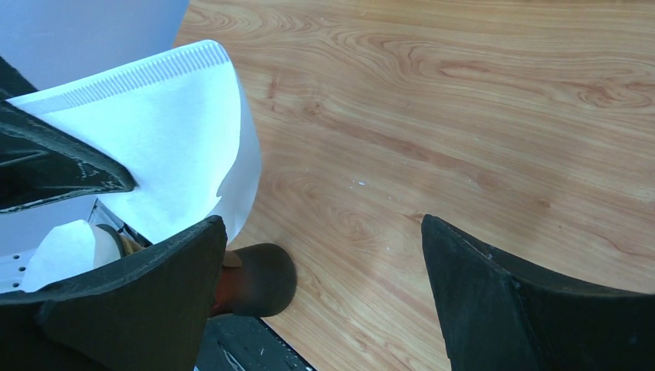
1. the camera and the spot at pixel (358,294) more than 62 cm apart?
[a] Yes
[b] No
[b]
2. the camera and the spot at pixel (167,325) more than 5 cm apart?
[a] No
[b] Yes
[b]
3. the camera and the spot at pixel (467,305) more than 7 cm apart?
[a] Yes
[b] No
[a]
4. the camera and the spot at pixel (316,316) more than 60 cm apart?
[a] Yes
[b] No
[b]
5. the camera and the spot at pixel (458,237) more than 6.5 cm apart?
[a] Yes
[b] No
[a]
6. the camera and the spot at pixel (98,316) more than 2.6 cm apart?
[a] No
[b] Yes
[b]
